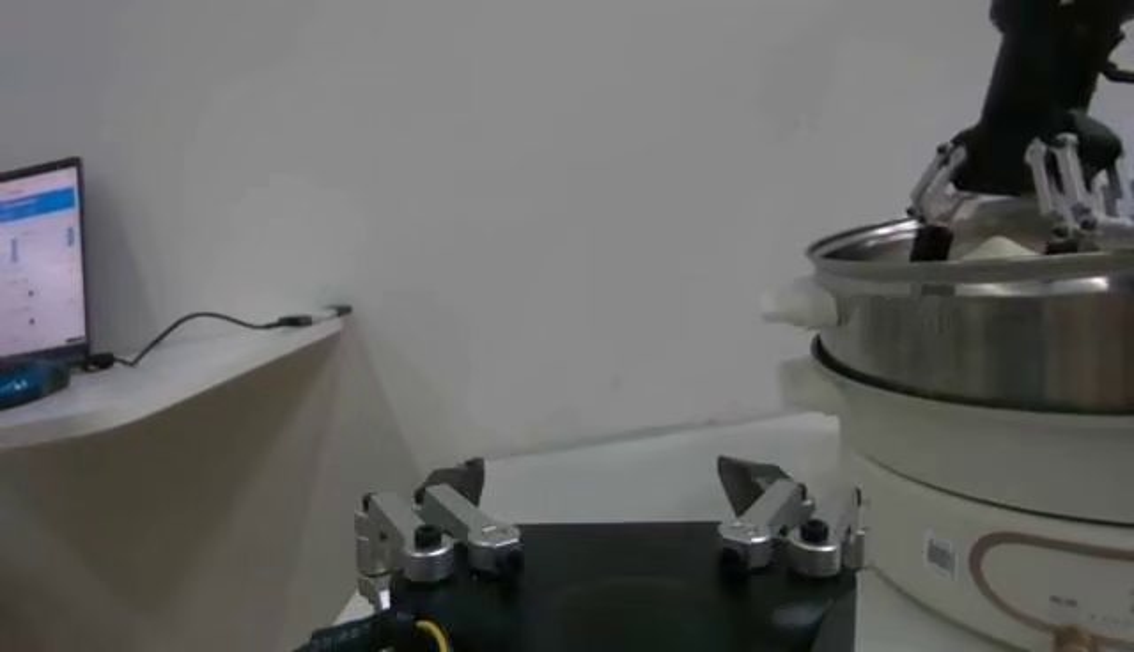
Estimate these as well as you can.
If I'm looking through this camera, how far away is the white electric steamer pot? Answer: 28.0 cm
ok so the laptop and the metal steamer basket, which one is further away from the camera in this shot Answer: the laptop
